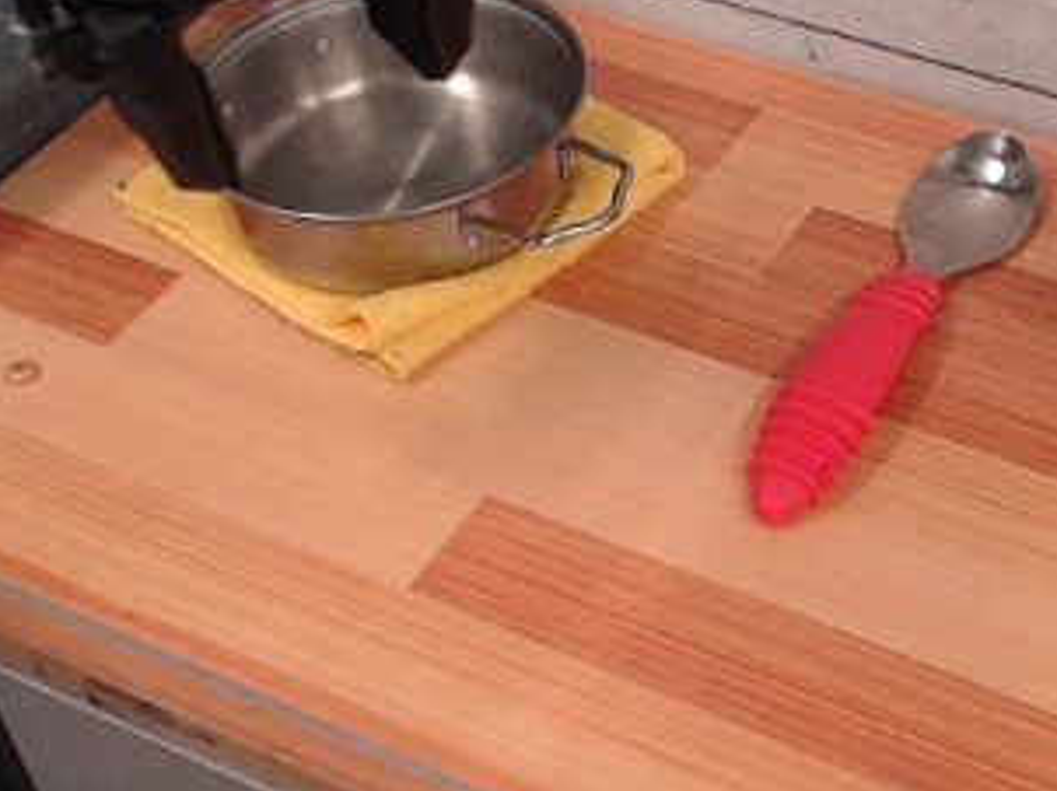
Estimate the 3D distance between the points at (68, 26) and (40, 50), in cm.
0.7
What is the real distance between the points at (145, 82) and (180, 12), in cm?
1.6
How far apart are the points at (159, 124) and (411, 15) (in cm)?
6.3
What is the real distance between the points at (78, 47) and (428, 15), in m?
0.072
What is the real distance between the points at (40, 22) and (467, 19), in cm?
8.8
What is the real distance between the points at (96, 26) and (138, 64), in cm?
1.1
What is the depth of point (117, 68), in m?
0.389
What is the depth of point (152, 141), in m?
0.407
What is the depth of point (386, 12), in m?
0.454
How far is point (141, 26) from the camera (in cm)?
38.6
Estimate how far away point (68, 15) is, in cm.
38.9
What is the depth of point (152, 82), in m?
0.395
